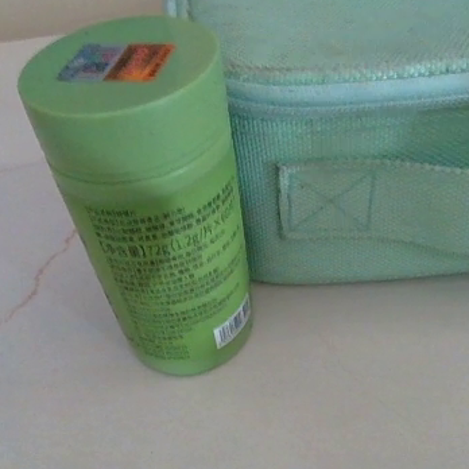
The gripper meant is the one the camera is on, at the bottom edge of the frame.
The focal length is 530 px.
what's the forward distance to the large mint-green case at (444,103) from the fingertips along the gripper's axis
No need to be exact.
3 in

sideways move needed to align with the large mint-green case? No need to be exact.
2 in right

